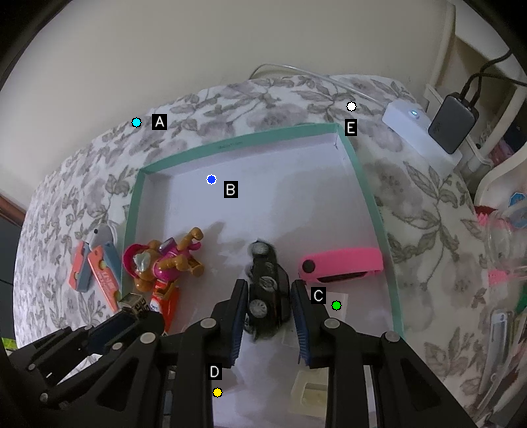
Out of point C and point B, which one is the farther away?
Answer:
Point B
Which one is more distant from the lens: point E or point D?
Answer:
Point E
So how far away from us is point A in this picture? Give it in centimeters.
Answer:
29.9 cm
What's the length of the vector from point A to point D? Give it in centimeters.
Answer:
45.3 cm
